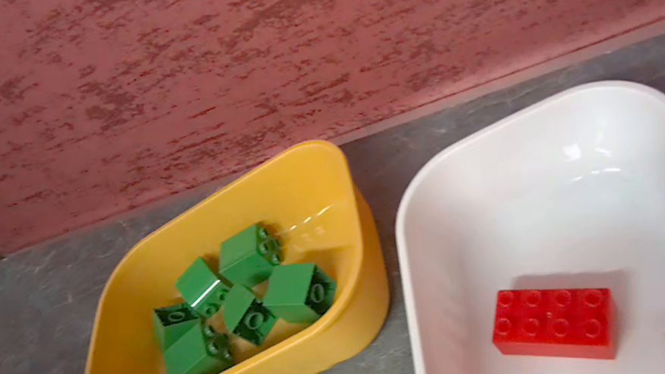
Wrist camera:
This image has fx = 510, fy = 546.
1. Which way should the red oblong lego at column 545, row 322 be pushed to move it toward the nearest side edge of the photo, left or right? Return JSON.
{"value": "right"}
2. Would the NumPy slice img[:, :img.shape[1] // 2] include the red oblong lego at column 545, row 322? Return JSON.
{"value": "no"}
